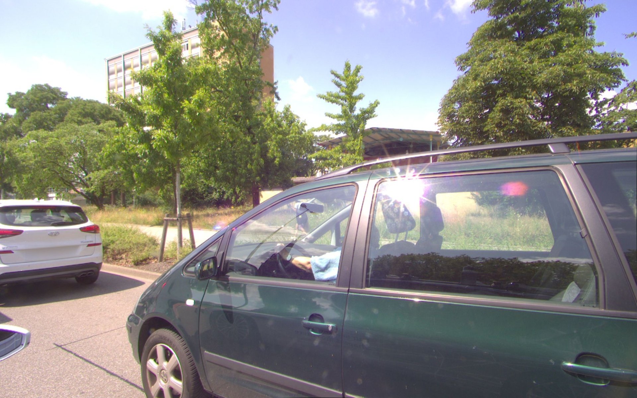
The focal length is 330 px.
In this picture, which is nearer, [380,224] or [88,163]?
[380,224]

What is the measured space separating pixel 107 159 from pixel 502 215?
67.3ft

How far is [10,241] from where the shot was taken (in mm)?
4964

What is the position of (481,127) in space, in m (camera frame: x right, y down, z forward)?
(6.93, -3.20, 13.92)

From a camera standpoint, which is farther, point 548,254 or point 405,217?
point 548,254

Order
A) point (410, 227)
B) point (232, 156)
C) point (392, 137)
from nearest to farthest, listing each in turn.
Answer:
1. point (410, 227)
2. point (232, 156)
3. point (392, 137)

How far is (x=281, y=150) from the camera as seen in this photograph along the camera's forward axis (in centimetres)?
1871

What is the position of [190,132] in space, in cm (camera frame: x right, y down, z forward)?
(-287, -155, 727)

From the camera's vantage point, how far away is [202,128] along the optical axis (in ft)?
25.9

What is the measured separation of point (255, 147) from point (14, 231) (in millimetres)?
14820

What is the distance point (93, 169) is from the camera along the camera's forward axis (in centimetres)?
3079

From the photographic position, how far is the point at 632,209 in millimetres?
1139

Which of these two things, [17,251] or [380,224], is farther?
[17,251]

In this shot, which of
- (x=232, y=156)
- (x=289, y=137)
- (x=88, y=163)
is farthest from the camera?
(x=88, y=163)

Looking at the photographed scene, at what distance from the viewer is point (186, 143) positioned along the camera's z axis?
7795 mm

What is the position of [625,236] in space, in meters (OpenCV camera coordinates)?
(1.05, 0.10, 1.11)

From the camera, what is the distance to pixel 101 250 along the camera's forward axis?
616 cm

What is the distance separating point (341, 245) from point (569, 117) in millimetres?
14365

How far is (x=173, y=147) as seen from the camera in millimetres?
7134

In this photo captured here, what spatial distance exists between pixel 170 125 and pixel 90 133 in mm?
25058

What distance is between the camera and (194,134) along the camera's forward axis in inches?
293

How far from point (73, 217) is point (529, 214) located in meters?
7.59

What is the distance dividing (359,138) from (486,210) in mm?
15371
